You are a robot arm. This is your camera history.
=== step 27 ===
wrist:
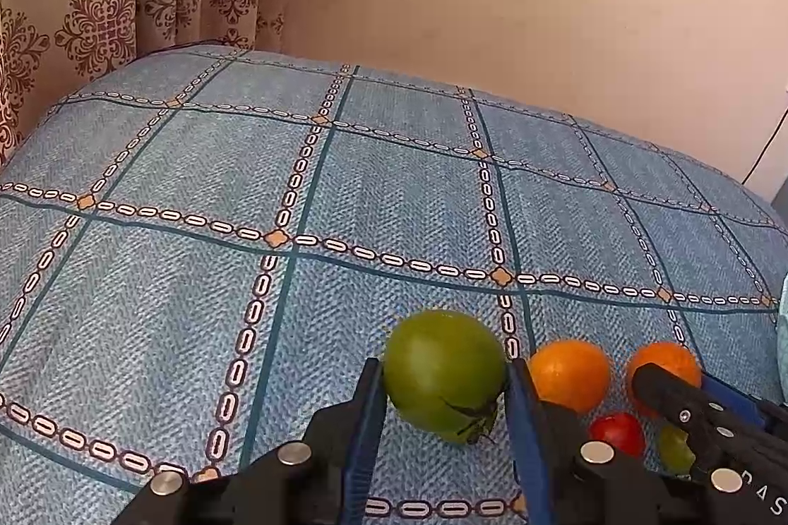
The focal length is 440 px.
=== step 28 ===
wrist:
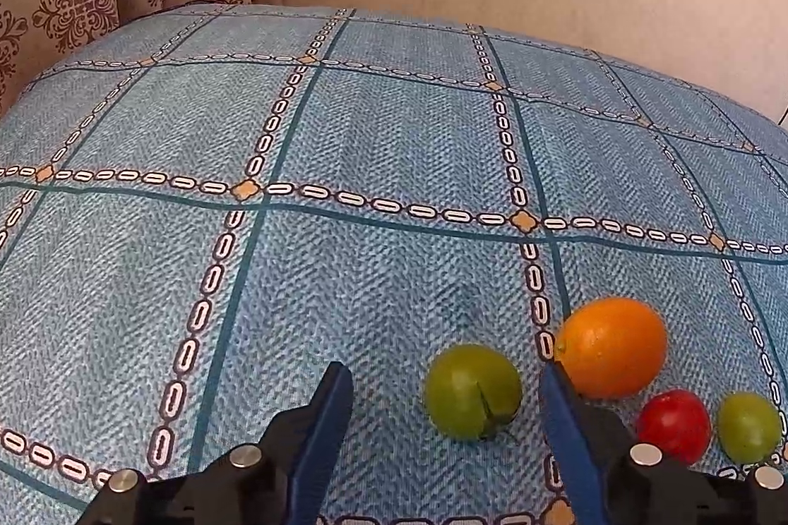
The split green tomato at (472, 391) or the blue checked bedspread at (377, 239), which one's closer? the split green tomato
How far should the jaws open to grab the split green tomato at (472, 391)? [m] about 0.029 m
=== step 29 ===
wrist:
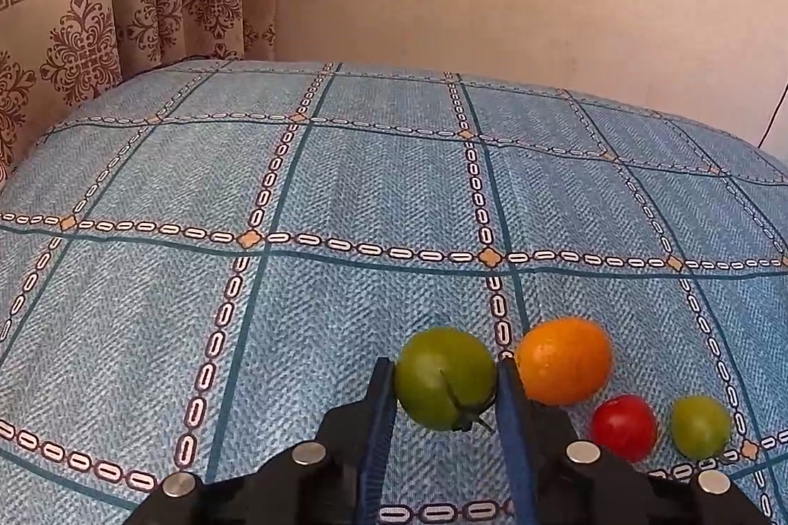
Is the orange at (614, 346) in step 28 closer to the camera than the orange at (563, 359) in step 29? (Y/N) Y
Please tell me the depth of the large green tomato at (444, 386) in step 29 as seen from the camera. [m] about 0.112 m
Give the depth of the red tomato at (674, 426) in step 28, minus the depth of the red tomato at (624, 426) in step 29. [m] -0.026 m
